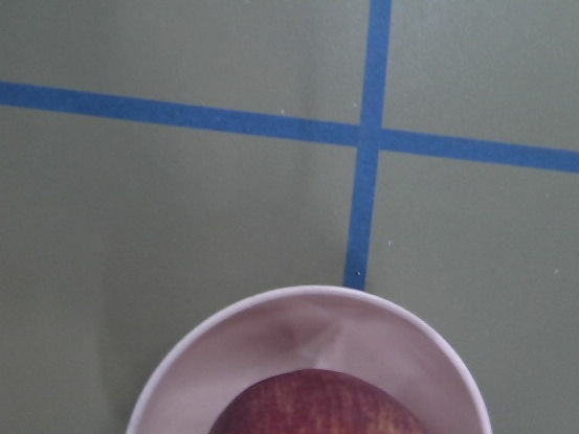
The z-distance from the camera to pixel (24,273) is 20 cm.
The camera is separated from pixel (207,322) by 16 cm.
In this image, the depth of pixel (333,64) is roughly 22 cm.
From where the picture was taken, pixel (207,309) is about 21 cm away.
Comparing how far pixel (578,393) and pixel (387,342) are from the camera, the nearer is pixel (387,342).
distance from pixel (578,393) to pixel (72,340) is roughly 23 cm
